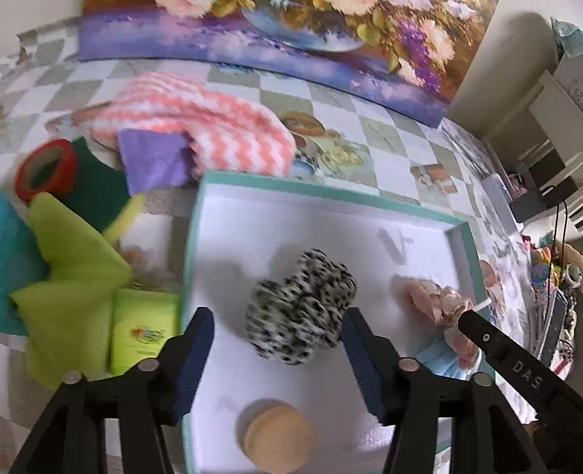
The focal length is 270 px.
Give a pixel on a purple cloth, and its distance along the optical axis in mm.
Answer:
[154, 159], 166 mm

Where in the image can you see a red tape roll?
(47,168)

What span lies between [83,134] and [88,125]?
0.013m

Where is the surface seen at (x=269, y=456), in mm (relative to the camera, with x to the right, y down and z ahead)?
(-12, 141, 130)

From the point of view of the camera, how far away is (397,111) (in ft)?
1.252

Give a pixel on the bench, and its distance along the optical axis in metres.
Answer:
[387,170], 0.300 metres

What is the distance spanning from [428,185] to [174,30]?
391 millimetres

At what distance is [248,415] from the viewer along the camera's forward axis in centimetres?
15.0

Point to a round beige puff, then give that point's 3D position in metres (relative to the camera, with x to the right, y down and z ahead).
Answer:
(279, 441), at (-0.005, 0.131, 0.137)

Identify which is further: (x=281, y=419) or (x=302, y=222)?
(x=302, y=222)

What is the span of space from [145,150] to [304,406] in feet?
0.707

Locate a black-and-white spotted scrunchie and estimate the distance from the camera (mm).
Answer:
(301, 306), 166 mm

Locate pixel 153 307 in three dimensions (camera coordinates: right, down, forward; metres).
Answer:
(-0.082, 0.042, 0.141)

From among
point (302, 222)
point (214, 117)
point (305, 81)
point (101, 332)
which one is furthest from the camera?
point (305, 81)

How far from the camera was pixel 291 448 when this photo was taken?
13.5 cm

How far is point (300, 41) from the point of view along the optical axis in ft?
0.944

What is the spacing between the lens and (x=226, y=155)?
177 millimetres

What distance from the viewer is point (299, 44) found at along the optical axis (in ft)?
0.956

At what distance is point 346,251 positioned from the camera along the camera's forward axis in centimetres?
22.9

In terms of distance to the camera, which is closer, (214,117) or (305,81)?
(214,117)

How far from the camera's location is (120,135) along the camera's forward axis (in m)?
0.167

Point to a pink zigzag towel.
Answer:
(207, 126)

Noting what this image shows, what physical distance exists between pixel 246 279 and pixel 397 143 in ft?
0.915
